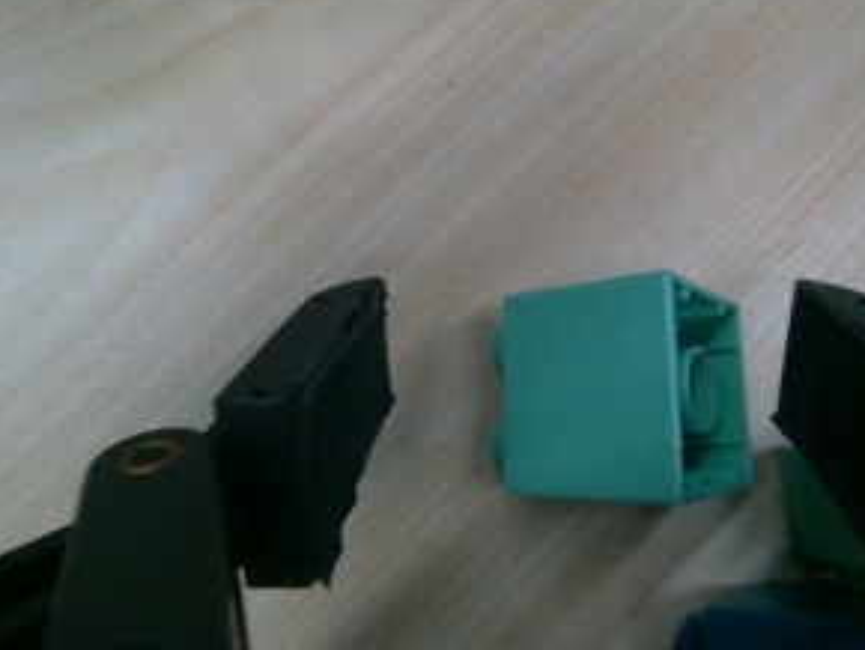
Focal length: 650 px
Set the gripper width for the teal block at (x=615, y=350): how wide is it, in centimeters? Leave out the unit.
4
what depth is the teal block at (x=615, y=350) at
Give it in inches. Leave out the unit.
3
